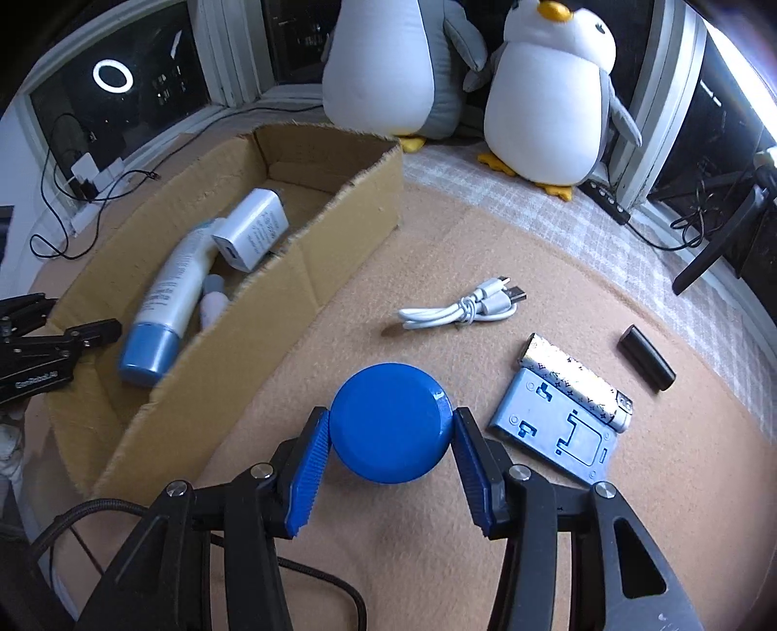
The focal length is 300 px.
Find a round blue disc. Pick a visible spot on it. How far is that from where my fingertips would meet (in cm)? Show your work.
Where the fingertips would meet: at (392, 419), depth ≈ 12.9 cm
Round blue disc: at (389, 417), depth ≈ 11.0 cm
Forward = object depth − fingertip depth = 11.0 − 12.9 = -1.9 cm
Right of the fingertips ≈ -0.1 cm
Down from the fingertips ≈ -0.6 cm
Total distance = √(forward² + right² + down²) = √((-1.9)² + (-0.1)² + (-0.6)²) = 2.0 cm
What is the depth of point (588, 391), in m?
0.137
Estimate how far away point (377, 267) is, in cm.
19.3
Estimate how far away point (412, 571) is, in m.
0.109
